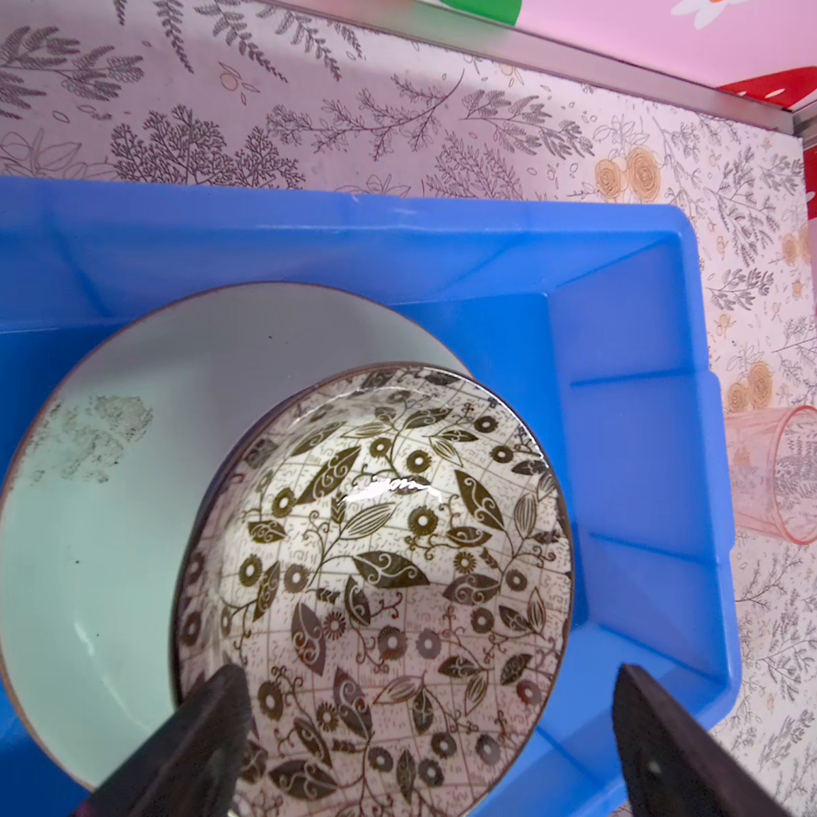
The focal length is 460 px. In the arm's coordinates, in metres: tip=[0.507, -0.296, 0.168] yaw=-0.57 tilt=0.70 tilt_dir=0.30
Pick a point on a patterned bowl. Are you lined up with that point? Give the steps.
Patterned bowl: at (387, 566)
Where the gripper would land if lowered straight down: (334, 602)
Error right in the picture ~ 0.019 m
Error up in the picture ~ 0.009 m
Picture right, in the arm's axes = (cos(yaw), sin(yaw)) = (cos(-0.57), sin(-0.57)) = (0.842, -0.540)
Picture up, in the arm's axes = (-sin(yaw), cos(yaw)) = (0.540, 0.842)
Move = error right * picture right + error up * picture up = 0.019 * (0.842, -0.540) + 0.009 * (0.540, 0.842) = (0.021, -0.003) m
Target = tip + move = (0.507, -0.296) + (0.021, -0.003) = (0.528, -0.299) m
Length of the move = sqrt(0.021**2 + (-0.003)**2) = 0.021 m
Lined up (within 0.02 m)? 0.021 >= 0.02, so no
